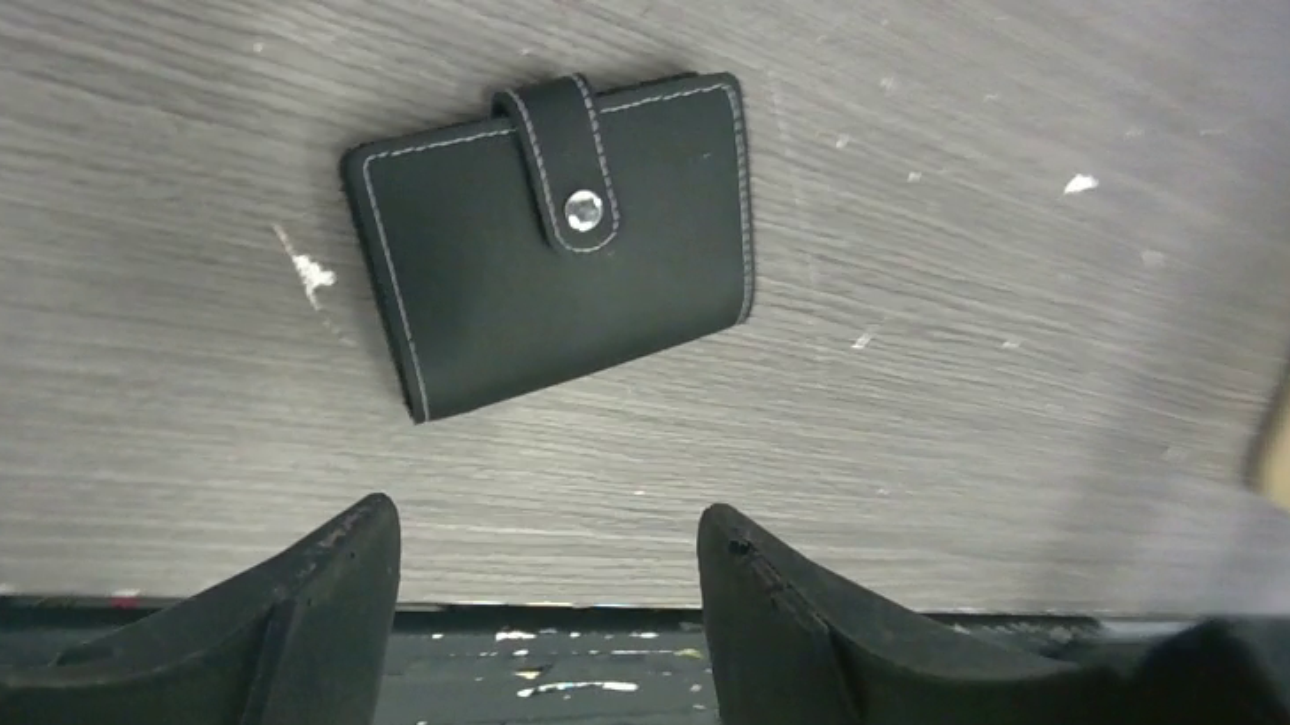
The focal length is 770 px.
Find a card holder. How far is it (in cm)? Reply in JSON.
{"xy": [555, 217], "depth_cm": 18.6}
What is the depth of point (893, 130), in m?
0.243
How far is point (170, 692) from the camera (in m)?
0.063
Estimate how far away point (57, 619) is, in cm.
20.5
